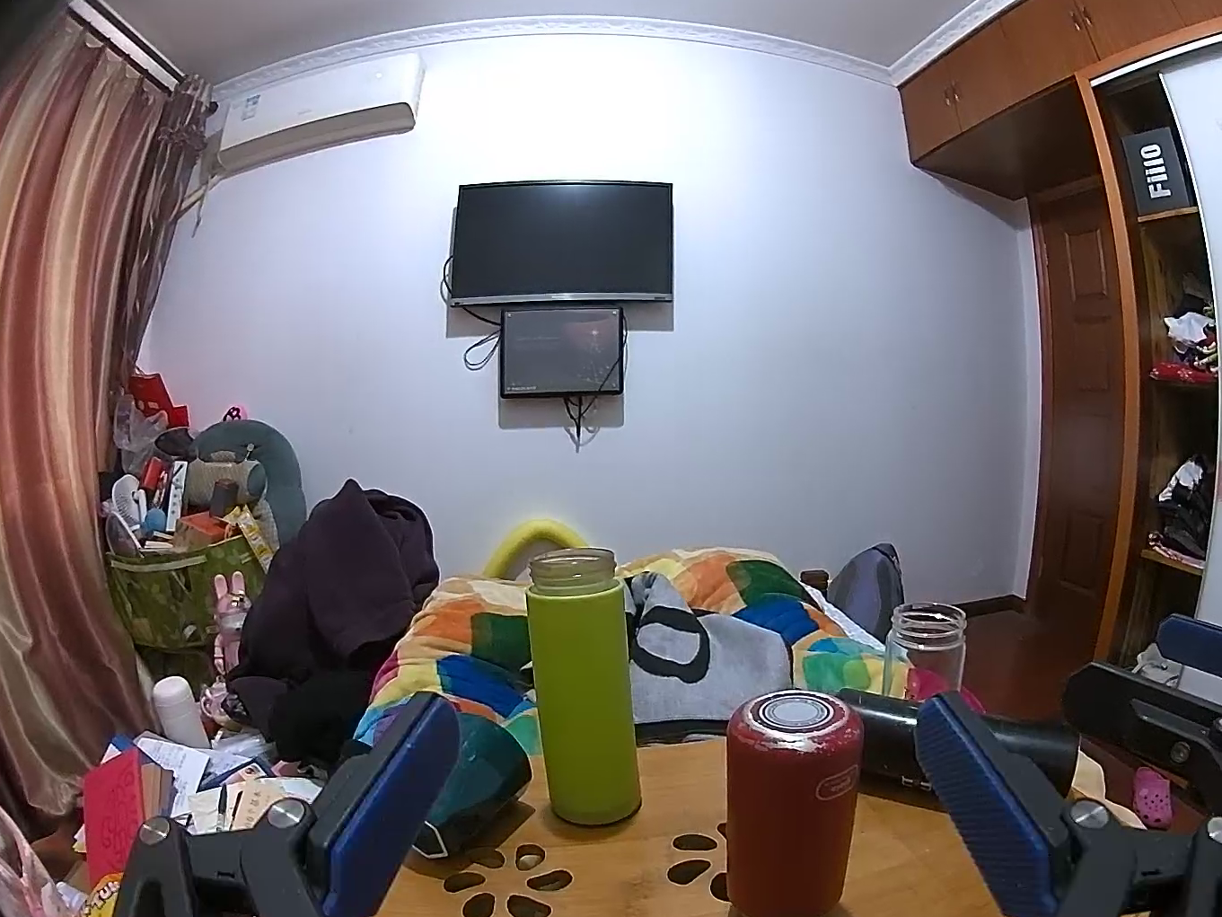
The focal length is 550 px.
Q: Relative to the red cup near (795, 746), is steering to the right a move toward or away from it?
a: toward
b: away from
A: a
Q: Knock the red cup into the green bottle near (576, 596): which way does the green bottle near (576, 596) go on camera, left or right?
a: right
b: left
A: b
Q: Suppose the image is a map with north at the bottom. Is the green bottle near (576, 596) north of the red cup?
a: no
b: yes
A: a
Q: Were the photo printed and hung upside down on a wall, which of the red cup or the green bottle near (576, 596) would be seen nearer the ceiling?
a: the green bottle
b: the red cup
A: b
